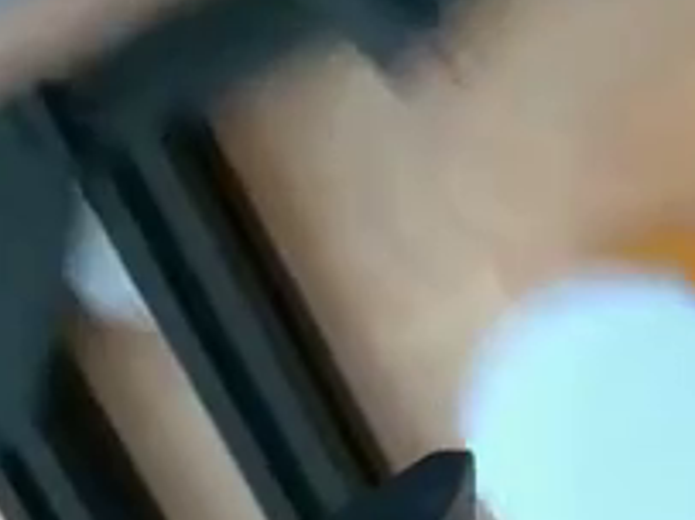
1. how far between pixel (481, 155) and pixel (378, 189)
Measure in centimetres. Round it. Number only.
2
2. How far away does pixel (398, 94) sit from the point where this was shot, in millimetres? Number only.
218
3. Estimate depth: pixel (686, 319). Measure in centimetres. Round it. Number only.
14
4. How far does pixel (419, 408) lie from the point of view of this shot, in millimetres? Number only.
231
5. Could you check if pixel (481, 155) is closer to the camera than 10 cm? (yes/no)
no
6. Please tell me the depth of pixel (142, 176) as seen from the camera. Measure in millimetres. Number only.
225
